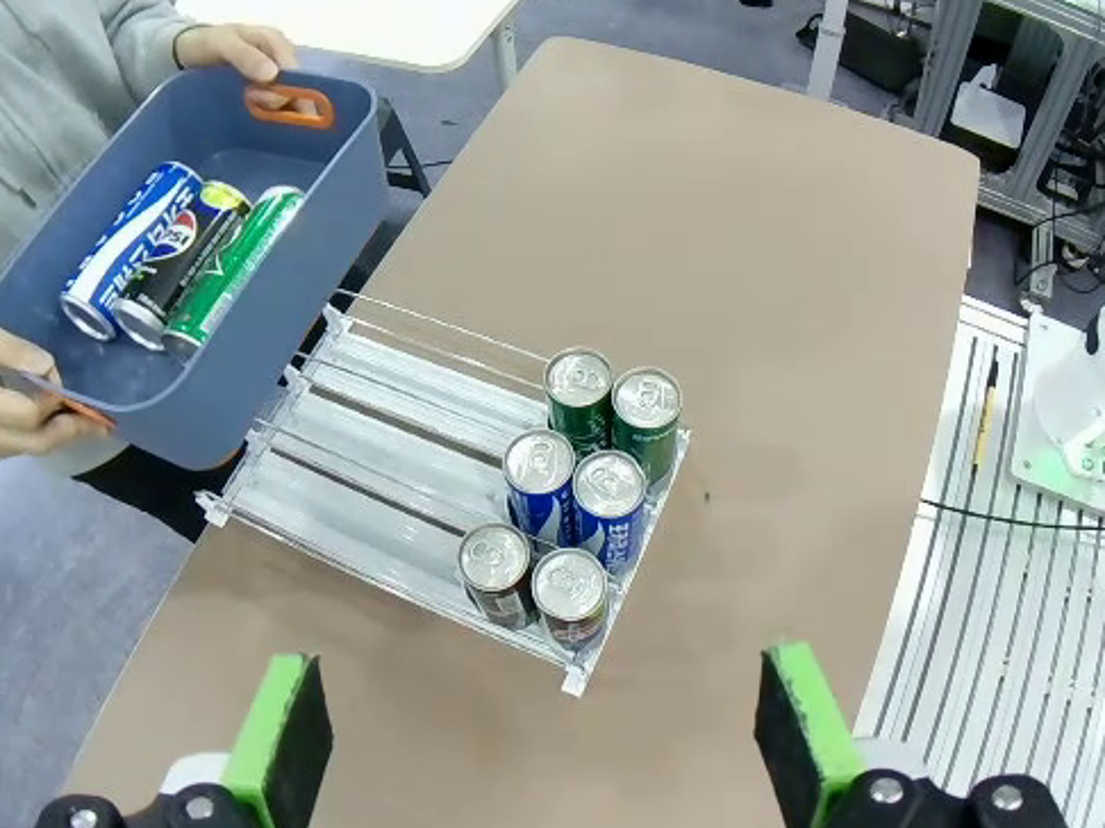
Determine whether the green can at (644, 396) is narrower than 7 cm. yes
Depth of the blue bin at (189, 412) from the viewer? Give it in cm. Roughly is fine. 50
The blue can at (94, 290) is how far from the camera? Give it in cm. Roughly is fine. 54
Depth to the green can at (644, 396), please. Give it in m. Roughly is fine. 0.60
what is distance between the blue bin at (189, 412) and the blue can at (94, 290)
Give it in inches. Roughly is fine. 6
